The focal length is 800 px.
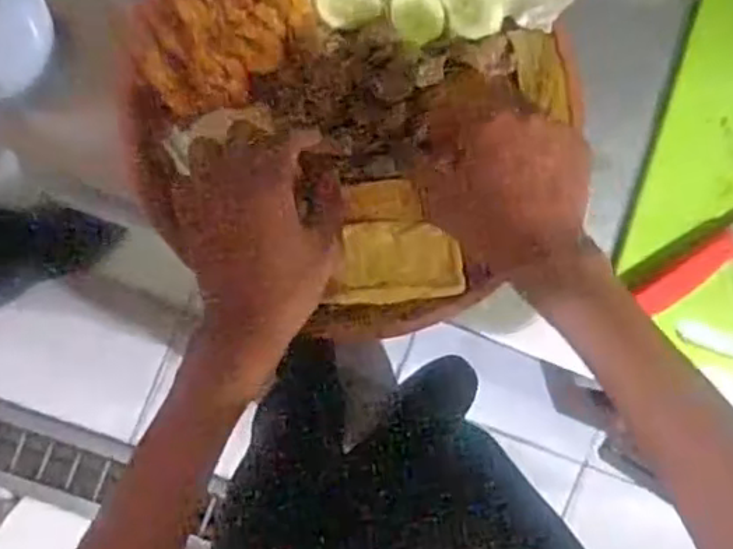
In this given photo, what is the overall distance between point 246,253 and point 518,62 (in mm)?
251

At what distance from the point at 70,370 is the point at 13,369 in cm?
9.6

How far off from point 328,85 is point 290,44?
4.0 cm

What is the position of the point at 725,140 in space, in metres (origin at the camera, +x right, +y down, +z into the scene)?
(0.281, -0.106, 0.628)

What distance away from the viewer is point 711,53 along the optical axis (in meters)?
0.629

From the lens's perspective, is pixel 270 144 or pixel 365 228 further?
pixel 365 228

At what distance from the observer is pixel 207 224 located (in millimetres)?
480

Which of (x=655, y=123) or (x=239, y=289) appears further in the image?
(x=655, y=123)

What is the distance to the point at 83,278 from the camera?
53.53 inches

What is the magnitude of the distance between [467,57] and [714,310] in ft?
0.926

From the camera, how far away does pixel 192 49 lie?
1.732 feet

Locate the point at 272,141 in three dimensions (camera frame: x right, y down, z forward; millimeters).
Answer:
(-59, -83, 491)

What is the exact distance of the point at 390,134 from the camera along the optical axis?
0.566m

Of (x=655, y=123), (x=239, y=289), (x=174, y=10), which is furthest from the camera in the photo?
(x=655, y=123)

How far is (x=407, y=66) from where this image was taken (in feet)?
1.834

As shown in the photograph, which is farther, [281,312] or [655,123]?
[655,123]

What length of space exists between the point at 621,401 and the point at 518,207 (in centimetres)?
11.6

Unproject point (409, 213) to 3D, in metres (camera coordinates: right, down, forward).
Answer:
(0.030, -0.045, 0.574)

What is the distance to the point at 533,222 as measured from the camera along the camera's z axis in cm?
44.1

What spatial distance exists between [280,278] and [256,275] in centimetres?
1.4

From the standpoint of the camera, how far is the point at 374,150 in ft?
1.857

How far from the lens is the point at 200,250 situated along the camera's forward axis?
18.84 inches

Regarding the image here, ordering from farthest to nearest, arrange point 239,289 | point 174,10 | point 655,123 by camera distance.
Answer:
point 655,123 > point 174,10 > point 239,289
